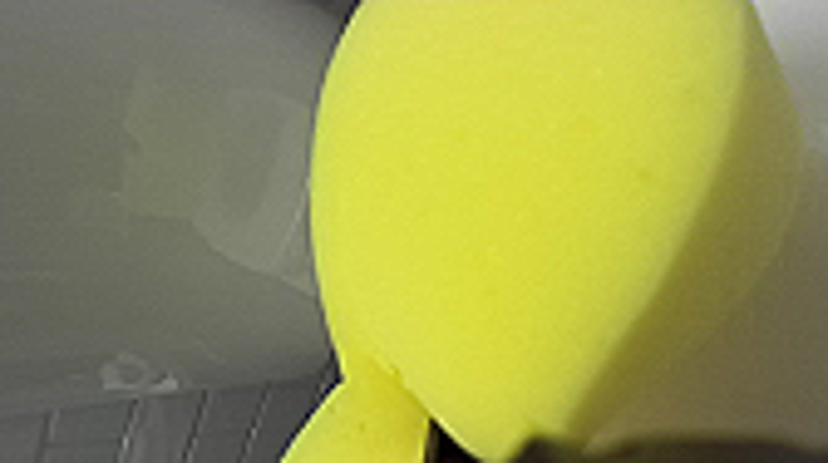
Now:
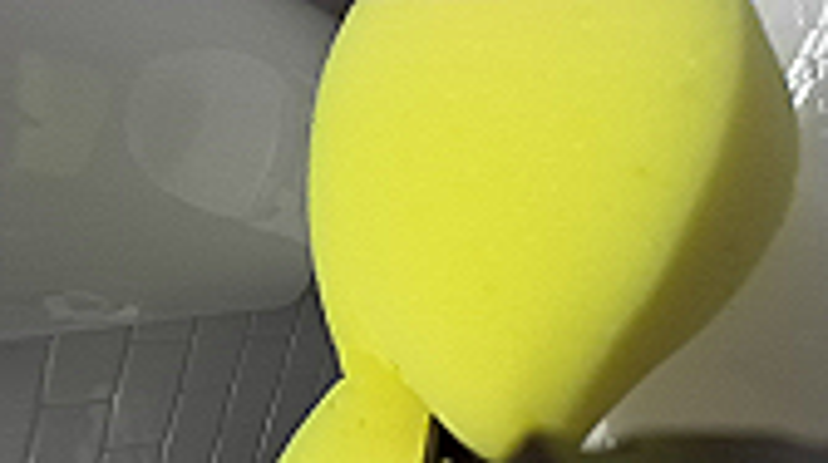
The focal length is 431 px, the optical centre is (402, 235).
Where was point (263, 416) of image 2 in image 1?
out of view
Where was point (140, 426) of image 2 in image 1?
out of view
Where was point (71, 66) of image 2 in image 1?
[41, 142]
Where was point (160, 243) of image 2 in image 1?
[156, 332]
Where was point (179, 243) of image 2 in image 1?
[180, 331]
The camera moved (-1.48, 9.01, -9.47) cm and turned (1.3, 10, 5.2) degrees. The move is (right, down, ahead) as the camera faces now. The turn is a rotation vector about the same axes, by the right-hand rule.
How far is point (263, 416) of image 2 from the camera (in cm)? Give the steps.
In image 1: out of view, so can't triangulate
Depth by eye ≈ 68.6 cm
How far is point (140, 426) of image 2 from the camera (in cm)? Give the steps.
In image 1: out of view, so can't triangulate
Depth by eye ≈ 56.2 cm
